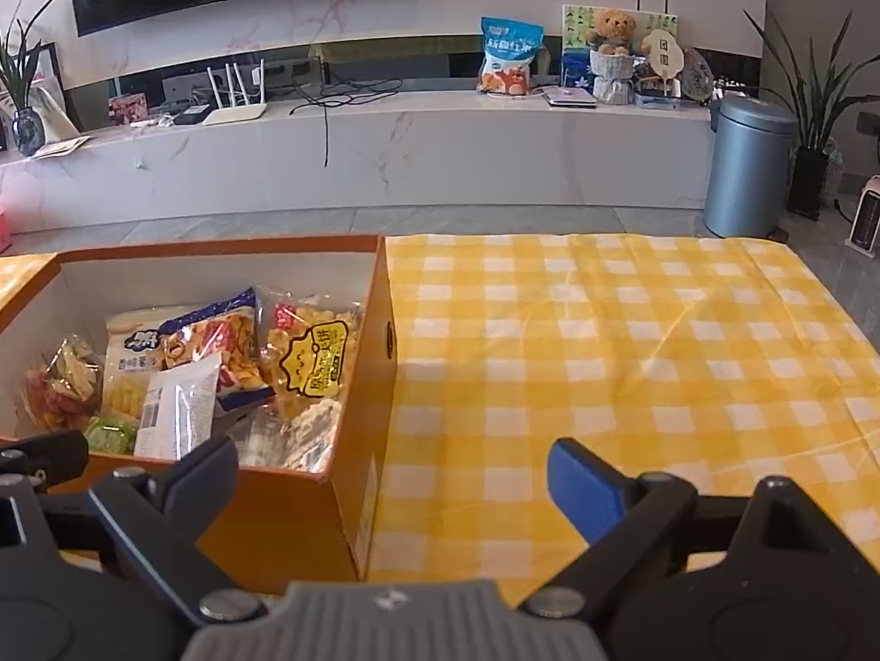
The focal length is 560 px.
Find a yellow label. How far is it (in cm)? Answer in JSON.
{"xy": [313, 366], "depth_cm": 38.3}
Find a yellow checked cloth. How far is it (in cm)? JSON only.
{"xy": [708, 362], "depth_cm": 42.2}
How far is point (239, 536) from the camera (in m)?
0.256
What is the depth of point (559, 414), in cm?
39.7
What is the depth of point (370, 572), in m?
0.304
